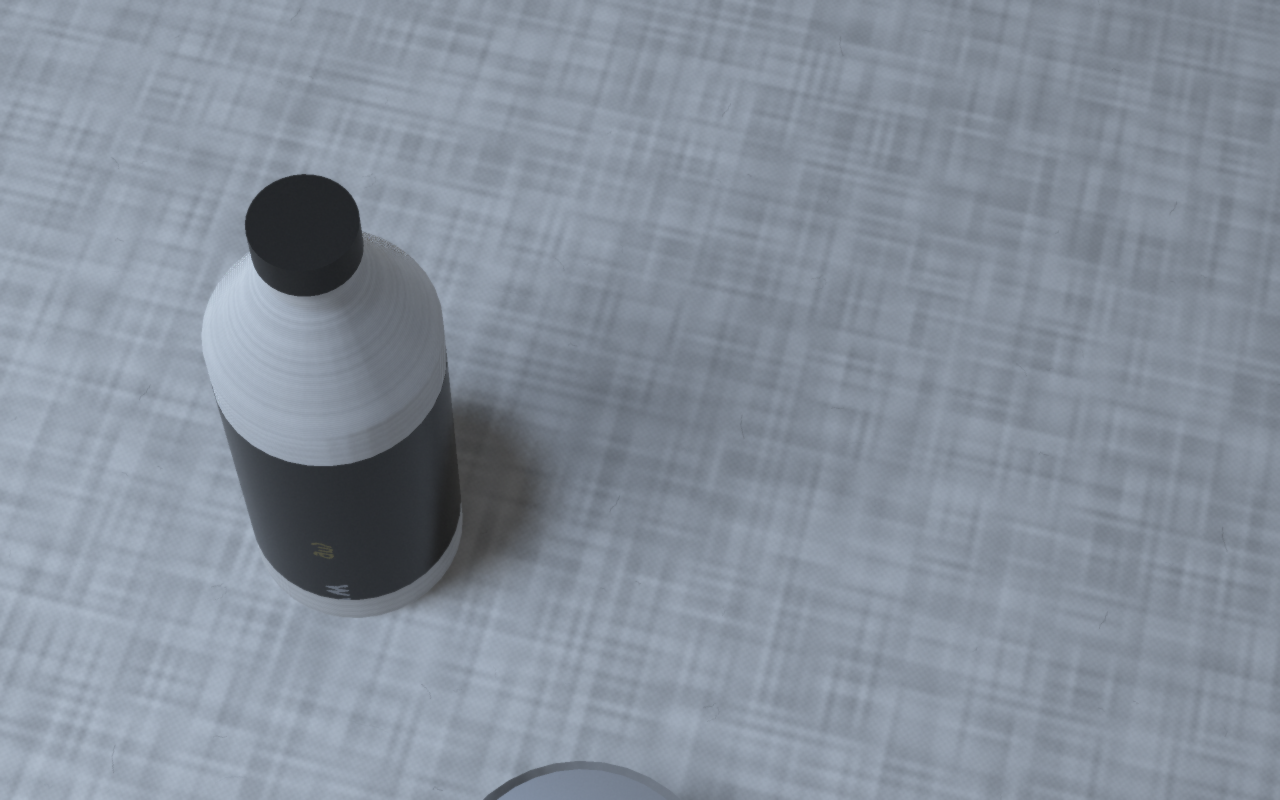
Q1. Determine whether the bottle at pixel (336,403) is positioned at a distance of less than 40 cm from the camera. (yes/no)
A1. No.

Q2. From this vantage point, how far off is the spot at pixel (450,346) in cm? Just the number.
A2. 81.1

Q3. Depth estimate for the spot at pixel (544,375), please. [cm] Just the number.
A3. 80.7

